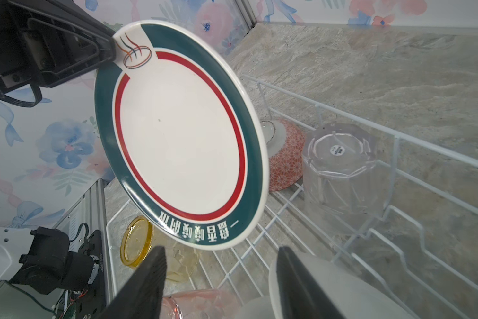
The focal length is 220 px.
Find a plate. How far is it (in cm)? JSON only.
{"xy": [182, 138], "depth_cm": 16.6}
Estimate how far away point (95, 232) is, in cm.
54.4
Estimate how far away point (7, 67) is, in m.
0.17
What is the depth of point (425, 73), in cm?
31.8
